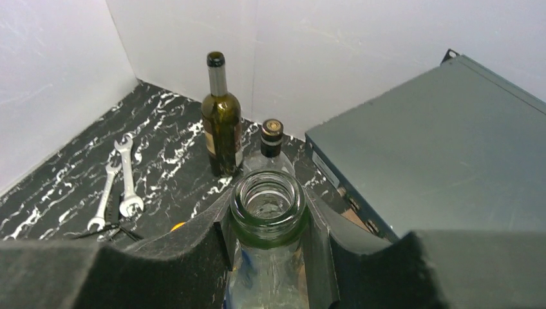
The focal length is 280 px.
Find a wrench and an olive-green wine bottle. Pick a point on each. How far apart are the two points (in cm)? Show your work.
Wrench: at (97, 220), depth: about 55.6 cm
Olive-green wine bottle: at (221, 107), depth: about 48.9 cm
Difference in the image plane: about 33.8 cm
Depth difference = 55.6 - 48.9 = 6.7 cm
Distance = sqrt(difference in the image plane^2 + depth difference^2) = sqrt(33.8^2 + 6.7^2) = 34.5 cm
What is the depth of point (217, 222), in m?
0.094
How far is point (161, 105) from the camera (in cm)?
77.8
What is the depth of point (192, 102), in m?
0.791
